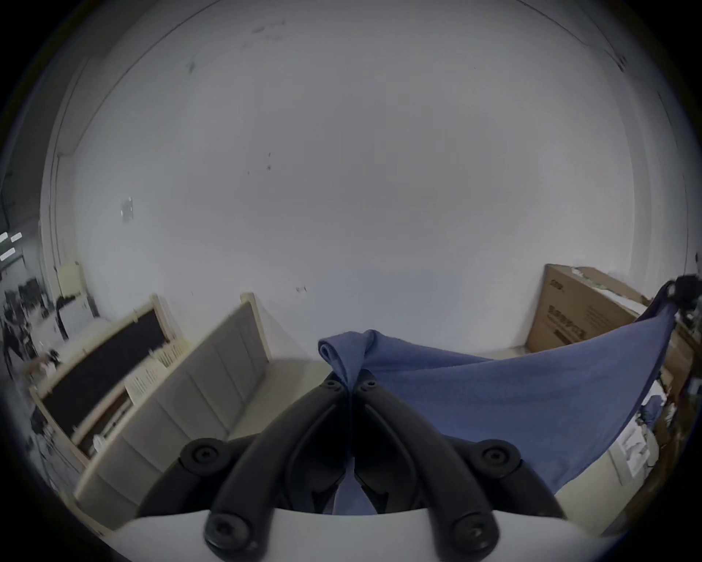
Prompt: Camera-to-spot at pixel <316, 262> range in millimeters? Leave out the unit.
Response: 873

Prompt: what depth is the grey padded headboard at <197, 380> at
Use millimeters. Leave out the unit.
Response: 506

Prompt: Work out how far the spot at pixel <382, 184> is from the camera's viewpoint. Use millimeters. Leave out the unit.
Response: 748

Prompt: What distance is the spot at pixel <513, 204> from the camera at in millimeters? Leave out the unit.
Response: 708

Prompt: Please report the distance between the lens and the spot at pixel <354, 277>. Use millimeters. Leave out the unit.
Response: 882

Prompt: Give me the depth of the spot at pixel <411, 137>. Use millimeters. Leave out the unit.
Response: 670

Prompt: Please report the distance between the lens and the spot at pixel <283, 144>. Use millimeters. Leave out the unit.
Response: 708

